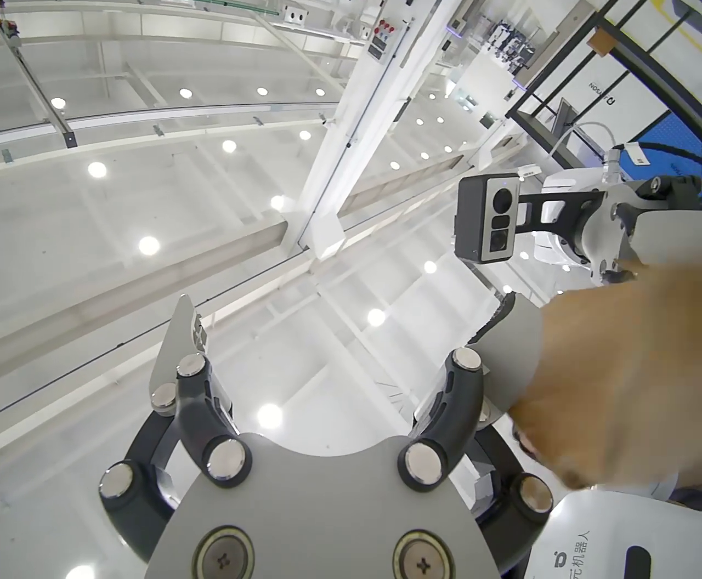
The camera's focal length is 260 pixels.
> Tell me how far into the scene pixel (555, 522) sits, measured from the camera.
Pixel (555, 522) sits about 353 mm away.
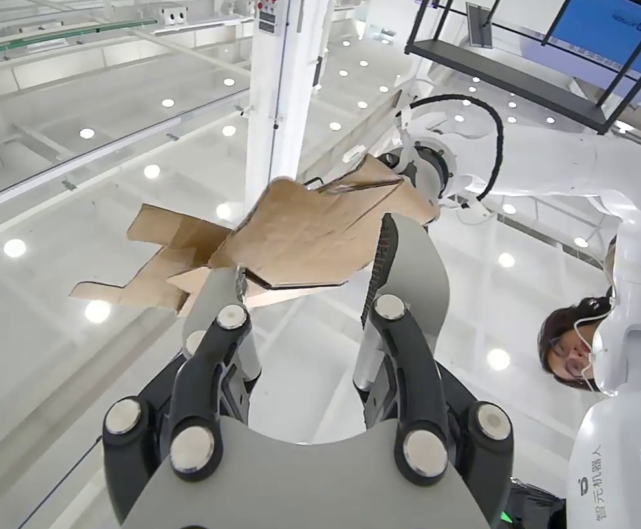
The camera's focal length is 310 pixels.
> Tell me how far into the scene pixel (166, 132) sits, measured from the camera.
Pixel (166, 132) sits about 4310 mm away.
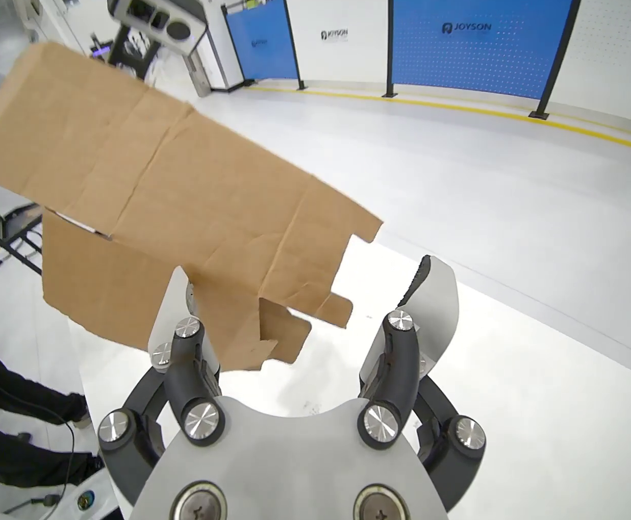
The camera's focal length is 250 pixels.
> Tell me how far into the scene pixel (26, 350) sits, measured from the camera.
Pixel (26, 350) sits about 1273 mm away.
